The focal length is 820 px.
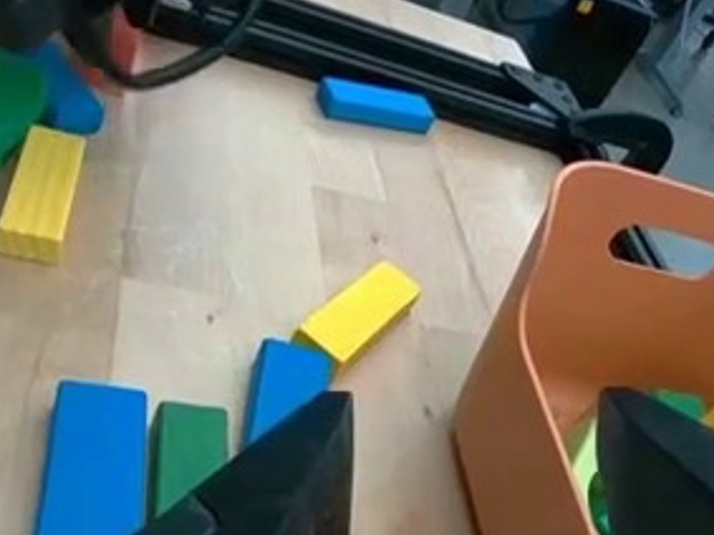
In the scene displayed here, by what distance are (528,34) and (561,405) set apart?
1975mm

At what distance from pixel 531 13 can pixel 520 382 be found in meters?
2.071

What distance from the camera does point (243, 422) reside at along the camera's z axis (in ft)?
0.989

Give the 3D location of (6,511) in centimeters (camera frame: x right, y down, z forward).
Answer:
(-10.5, 7.3, 24.8)

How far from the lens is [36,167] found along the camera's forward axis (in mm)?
341

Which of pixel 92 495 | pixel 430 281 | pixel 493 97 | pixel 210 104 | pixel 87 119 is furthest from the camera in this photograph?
pixel 493 97

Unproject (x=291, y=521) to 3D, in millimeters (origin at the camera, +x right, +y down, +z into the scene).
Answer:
(-6, 23, 73)

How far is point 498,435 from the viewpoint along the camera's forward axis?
0.293 meters

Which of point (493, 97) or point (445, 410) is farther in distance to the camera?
point (493, 97)

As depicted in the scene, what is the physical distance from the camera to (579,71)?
228.1 centimetres

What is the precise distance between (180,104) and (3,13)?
149 millimetres

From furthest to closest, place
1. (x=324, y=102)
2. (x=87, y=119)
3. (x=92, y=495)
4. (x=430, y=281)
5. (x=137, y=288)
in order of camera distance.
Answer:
(x=324, y=102) > (x=430, y=281) > (x=87, y=119) > (x=137, y=288) > (x=92, y=495)

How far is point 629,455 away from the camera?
0.291 feet

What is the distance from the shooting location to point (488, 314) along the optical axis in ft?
1.359

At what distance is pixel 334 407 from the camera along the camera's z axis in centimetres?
10.0

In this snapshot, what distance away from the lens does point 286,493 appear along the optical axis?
75 millimetres

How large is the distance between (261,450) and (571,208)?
10.04 inches

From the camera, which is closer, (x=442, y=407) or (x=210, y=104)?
(x=442, y=407)

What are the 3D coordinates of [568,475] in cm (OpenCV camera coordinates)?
(6.5, 6.3, 24.4)

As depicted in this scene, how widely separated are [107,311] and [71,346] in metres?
0.023

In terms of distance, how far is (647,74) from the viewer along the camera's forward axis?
10.809 feet

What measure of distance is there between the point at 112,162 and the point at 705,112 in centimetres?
327.5

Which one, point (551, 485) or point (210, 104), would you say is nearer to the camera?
point (551, 485)
